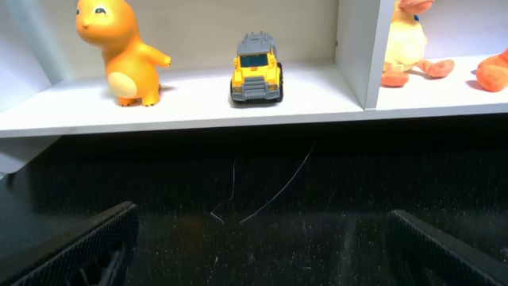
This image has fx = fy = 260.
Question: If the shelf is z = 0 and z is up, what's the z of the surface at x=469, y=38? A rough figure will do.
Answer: 1 in

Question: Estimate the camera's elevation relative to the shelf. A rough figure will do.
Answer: 6 in

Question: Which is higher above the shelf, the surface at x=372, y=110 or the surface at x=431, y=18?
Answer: the surface at x=431, y=18

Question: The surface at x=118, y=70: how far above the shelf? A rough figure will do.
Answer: 2 in

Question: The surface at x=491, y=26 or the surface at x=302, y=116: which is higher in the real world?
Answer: the surface at x=491, y=26

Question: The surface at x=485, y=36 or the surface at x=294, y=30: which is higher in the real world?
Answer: the surface at x=294, y=30

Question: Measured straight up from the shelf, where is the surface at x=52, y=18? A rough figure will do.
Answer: 4 in

